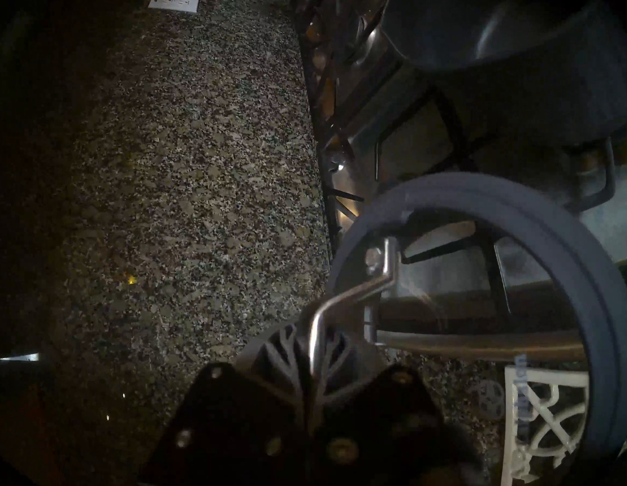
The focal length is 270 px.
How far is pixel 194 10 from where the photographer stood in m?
0.503

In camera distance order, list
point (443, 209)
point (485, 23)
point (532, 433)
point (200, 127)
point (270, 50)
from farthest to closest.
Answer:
point (270, 50)
point (200, 127)
point (485, 23)
point (532, 433)
point (443, 209)

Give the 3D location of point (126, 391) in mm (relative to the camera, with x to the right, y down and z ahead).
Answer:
(-244, 194, 295)

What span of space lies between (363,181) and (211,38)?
0.486 metres

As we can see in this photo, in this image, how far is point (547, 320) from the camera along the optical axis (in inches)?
6.06

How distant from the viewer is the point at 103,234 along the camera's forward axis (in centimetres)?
33.4

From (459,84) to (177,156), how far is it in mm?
403

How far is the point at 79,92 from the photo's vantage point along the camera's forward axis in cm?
35.7

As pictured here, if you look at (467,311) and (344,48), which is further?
(344,48)

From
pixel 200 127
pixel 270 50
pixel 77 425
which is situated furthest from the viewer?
pixel 270 50

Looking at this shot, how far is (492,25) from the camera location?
178 millimetres

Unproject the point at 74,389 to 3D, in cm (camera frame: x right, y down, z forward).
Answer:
(-30.8, 18.8, 26.5)

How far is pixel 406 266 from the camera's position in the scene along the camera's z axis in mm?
283

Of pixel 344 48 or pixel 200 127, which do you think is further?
pixel 200 127

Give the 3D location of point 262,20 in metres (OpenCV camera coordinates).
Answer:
(-0.124, -0.553, 0.583)

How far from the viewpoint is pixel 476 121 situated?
0.207 m

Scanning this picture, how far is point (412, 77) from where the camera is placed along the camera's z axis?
26.6 cm

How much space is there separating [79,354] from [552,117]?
0.539m

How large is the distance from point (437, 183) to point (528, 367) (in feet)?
0.630

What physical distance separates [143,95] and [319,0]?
371 mm

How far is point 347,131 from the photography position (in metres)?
0.381

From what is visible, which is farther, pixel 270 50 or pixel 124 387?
pixel 270 50

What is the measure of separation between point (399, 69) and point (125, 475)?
0.614 meters
